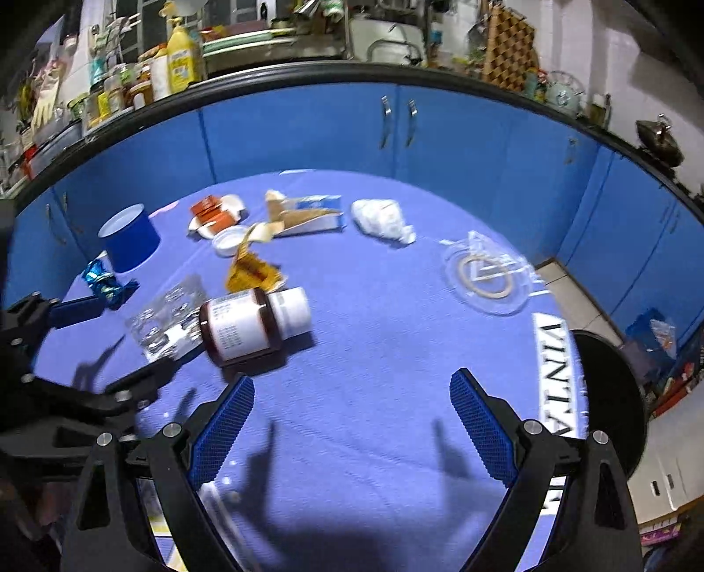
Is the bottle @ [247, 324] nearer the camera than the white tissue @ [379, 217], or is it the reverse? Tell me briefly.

It's the bottle.

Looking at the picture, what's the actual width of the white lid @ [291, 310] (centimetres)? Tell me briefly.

Maybe 2.1 cm.

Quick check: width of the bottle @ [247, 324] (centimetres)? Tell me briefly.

I'd estimate 4.0 cm.

